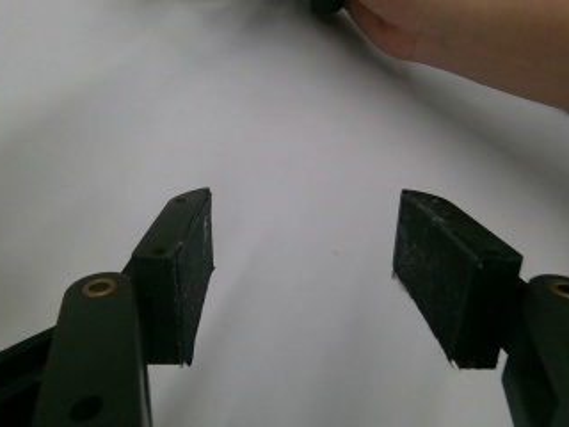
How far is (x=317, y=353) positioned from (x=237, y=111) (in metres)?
0.139

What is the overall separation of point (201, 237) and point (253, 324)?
0.292ft

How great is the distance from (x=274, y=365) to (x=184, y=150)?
0.379 feet

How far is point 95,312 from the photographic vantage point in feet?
0.203

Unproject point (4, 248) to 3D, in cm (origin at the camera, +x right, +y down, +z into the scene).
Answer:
(-11.5, 1.4, 15.2)

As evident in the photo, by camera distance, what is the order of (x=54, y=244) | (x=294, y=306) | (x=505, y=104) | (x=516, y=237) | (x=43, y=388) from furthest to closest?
(x=505, y=104) > (x=516, y=237) > (x=294, y=306) > (x=54, y=244) > (x=43, y=388)

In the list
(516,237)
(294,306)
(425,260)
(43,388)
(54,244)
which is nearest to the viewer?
(43,388)

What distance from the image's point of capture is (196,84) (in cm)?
22.4

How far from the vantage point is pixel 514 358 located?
74 mm

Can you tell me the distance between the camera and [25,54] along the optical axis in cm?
19.6

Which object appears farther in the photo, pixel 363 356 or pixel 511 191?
pixel 511 191

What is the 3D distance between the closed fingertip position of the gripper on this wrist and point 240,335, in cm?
7.9

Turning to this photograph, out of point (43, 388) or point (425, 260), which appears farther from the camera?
point (425, 260)

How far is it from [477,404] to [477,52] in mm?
201

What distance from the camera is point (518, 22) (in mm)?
222

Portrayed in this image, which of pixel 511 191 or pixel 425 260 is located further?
pixel 511 191

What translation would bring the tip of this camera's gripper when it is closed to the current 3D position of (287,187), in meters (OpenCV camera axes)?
(-0.003, -0.016, 0.100)

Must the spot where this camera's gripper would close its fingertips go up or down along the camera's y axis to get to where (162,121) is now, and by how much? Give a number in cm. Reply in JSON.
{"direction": "up", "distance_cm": 5.1}

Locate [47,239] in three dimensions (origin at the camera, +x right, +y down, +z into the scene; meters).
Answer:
(-0.101, 0.011, 0.159)

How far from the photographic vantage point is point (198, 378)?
0.154 m

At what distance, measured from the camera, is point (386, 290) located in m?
0.202

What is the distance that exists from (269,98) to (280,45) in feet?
0.167

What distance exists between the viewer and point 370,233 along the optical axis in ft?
0.707

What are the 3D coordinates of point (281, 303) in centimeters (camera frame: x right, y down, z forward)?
(-0.1, 4.2, 18.1)

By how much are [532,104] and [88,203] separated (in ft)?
1.129

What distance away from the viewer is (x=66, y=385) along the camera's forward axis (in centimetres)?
4.9

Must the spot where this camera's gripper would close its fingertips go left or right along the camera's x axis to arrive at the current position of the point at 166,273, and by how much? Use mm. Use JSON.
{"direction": "left", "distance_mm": 27}
